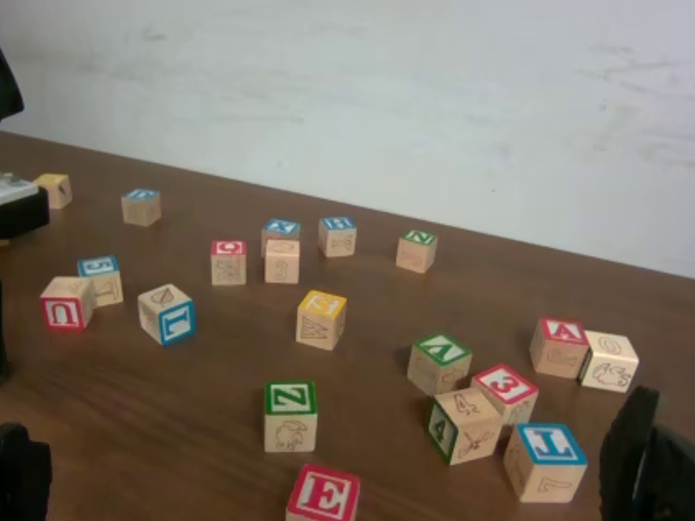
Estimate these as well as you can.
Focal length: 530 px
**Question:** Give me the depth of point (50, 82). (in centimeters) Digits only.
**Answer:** 76.1

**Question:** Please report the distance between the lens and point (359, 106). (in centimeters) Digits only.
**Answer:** 61.9

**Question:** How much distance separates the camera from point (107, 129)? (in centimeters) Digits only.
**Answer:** 75.9

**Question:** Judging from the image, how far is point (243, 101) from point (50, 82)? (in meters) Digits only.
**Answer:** 0.336

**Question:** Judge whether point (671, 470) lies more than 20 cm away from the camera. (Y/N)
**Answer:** N.

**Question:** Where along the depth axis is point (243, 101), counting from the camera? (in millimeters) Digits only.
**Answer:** 666

